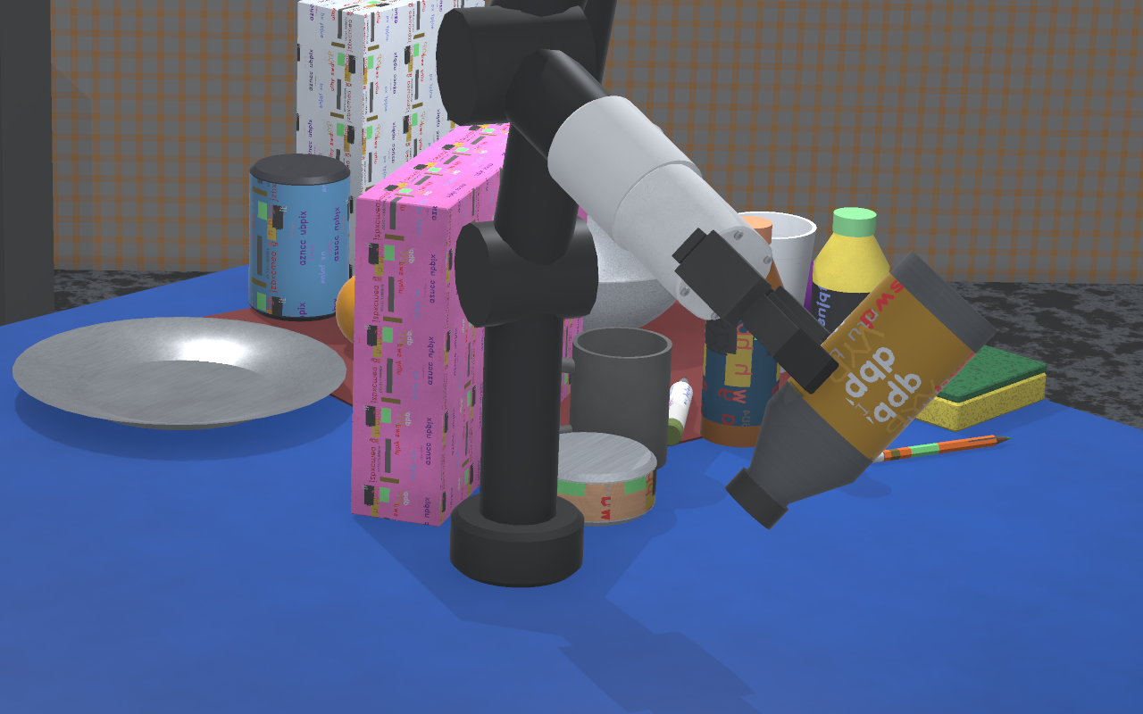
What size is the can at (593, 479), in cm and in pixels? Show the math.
Real size ≈ 6.4 cm
Endpoints: (558, 478), (655, 481)
Apparent size = √((655 − 558)² + (481 − 478)²) = 97 px
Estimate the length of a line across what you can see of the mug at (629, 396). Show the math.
Real size ≈ 6.4 cm
Endpoints: (571, 394), (669, 399)
Apparent size = √((669 − 571)² + (399 − 394)²) = 98 px
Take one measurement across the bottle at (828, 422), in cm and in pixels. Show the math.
Real size ≈ 14.5 cm
Endpoints: (745, 510), (954, 290)
Apparent size = √((954 − 745)² + (510 − 290)²) = 303 px
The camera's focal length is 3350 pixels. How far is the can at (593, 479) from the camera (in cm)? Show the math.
Distance from the camera = focal length × real size / apparent size = 3350 × 6.4 / 97 = 221.0 cm
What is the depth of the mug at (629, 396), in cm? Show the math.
Distance from the camera = focal length × real size / apparent size = 3350 × 6.4 / 98 = 218.8 cm
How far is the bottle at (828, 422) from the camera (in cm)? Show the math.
Distance from the camera = focal length × real size / apparent size = 3350 × 14.5 / 303 = 160.3 cm
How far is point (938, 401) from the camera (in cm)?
229.9
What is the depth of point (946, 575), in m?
2.050
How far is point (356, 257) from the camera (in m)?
2.051
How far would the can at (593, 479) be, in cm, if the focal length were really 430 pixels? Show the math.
Distance from the camera = focal length × real size / apparent size = 430 × 6.4 / 97 = 28.4 cm
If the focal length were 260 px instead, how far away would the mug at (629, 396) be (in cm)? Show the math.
Distance from the camera = focal length × real size / apparent size = 260 × 6.4 / 98 = 17.0 cm
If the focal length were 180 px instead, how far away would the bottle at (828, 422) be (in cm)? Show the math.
Distance from the camera = focal length × real size / apparent size = 180 × 14.5 / 303 = 8.6 cm
